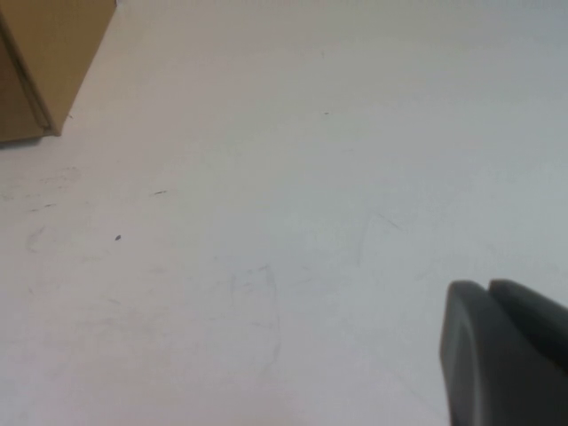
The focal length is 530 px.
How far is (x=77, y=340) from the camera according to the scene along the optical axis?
29.7 centimetres

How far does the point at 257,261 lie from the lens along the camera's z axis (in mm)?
326

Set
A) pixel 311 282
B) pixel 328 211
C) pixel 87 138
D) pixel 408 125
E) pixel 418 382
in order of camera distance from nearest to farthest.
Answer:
pixel 418 382 → pixel 311 282 → pixel 328 211 → pixel 408 125 → pixel 87 138

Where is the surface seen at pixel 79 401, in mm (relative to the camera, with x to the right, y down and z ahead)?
(-97, 88, 268)

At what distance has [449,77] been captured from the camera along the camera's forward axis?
466 mm

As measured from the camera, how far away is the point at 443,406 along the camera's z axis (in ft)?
0.798

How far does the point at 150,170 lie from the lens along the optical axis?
41.3cm

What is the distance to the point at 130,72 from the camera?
0.551m

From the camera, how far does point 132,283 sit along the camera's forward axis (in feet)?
1.063

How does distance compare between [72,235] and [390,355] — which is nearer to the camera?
[390,355]

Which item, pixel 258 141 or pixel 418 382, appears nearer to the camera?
pixel 418 382

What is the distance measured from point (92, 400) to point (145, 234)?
12.1 cm

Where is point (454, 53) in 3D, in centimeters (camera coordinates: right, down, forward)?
(16.5, -15.8, 49.8)

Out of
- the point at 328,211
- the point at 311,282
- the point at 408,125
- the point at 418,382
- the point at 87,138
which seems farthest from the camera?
the point at 87,138

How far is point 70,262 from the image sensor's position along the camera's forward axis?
34.5cm

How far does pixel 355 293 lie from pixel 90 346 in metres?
0.147

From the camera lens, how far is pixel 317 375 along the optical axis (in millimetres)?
262

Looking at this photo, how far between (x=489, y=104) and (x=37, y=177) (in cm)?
36.1

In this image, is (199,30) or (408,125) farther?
(199,30)

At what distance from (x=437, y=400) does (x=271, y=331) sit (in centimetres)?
8.9

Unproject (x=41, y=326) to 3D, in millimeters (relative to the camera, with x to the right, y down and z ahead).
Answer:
(-134, 58, 308)

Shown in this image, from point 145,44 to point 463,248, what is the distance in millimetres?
439

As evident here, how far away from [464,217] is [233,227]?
146mm
